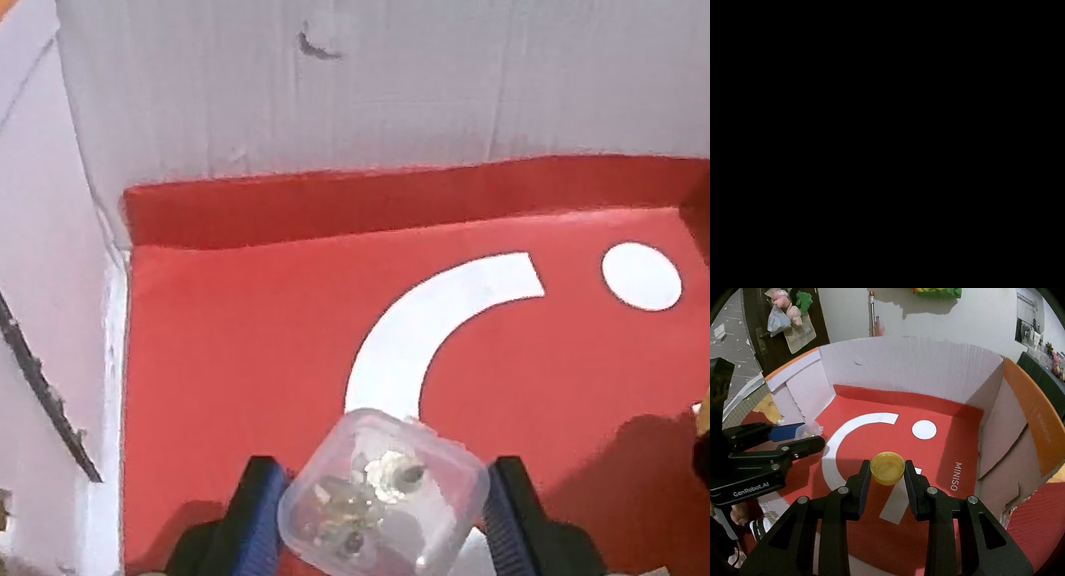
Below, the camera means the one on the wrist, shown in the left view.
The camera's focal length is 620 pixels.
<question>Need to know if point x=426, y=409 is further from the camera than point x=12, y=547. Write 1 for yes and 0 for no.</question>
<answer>1</answer>
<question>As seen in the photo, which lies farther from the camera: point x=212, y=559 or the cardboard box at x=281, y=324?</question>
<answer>the cardboard box at x=281, y=324</answer>
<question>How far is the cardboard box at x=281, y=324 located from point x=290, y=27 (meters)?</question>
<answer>0.090 m</answer>
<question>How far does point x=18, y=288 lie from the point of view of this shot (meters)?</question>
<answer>0.110 m</answer>
